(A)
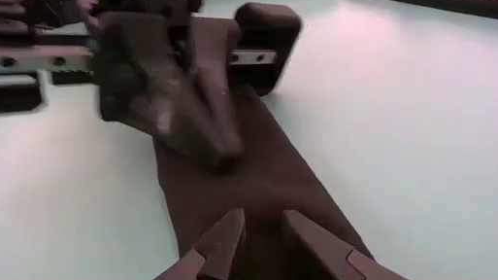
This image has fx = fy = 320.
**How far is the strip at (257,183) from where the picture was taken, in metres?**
The distance between the lens and the strip at (257,183) is 0.142 m.

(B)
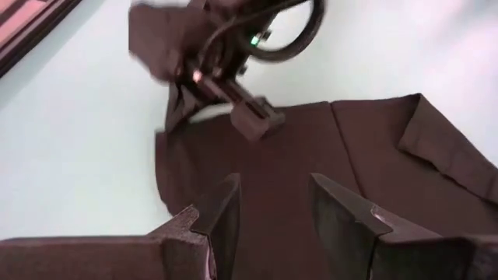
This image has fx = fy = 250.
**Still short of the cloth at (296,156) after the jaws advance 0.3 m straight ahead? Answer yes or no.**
no

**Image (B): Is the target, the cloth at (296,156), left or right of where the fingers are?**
In the photo, the cloth at (296,156) is found to the right of the gripper.

